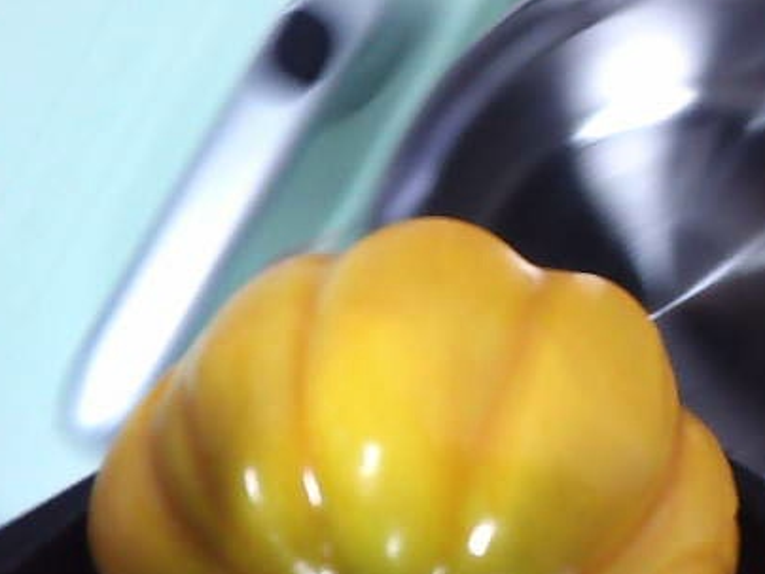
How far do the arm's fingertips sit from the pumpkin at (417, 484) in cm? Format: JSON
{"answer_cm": 4.3}

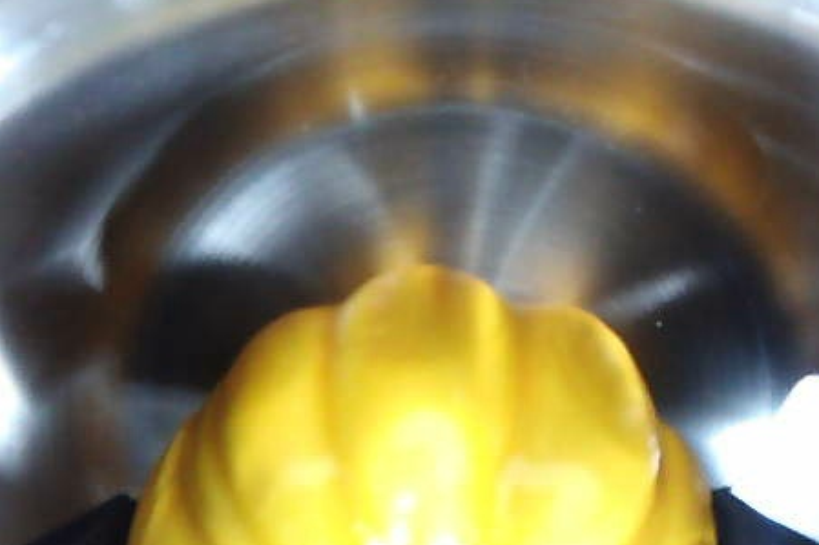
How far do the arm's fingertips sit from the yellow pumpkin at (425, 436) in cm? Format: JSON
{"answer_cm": 4.0}

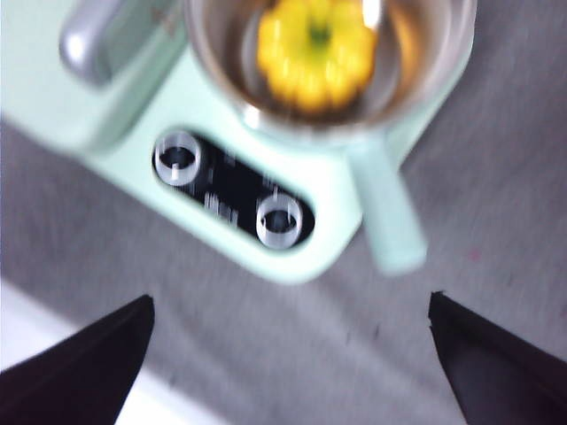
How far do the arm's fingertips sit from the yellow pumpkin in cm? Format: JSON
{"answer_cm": 17.4}

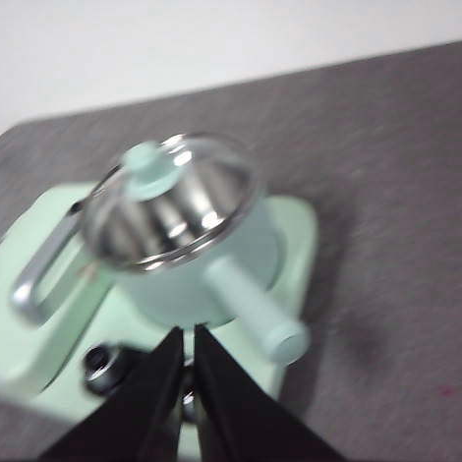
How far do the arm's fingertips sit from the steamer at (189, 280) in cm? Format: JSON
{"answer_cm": 19.7}

